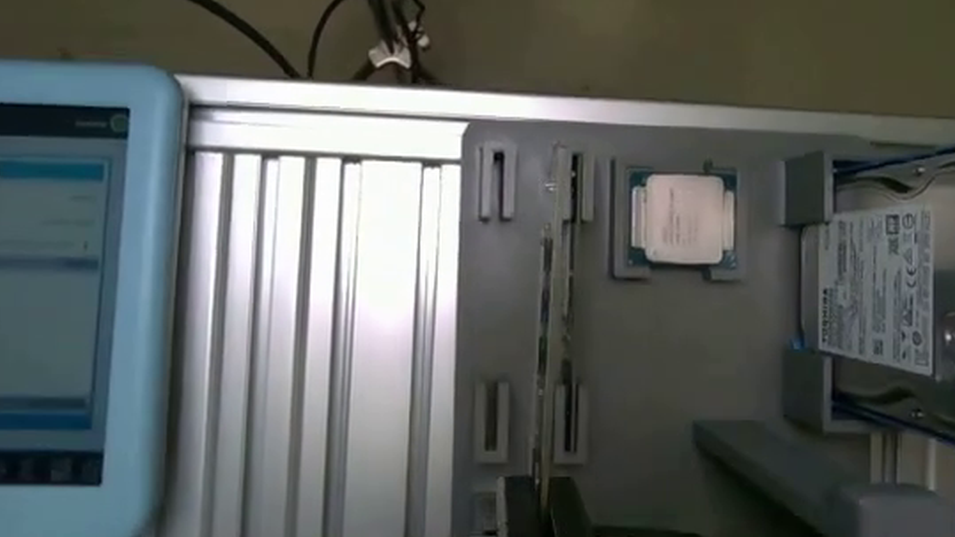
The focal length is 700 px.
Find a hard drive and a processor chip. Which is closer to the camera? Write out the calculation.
Hard drive: at (927, 311), depth ~ 25.0 cm
Processor chip: at (679, 222), depth ~ 33.0 cm
Compare the depths: 25.0 < 33.0
Closer to the camera: hard drive
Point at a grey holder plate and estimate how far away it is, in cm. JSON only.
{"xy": [624, 364], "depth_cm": 33.8}
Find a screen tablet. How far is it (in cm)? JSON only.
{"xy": [22, 311], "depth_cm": 29.9}
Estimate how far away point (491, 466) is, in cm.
33.2
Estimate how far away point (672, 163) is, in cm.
34.3
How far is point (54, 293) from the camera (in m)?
0.300
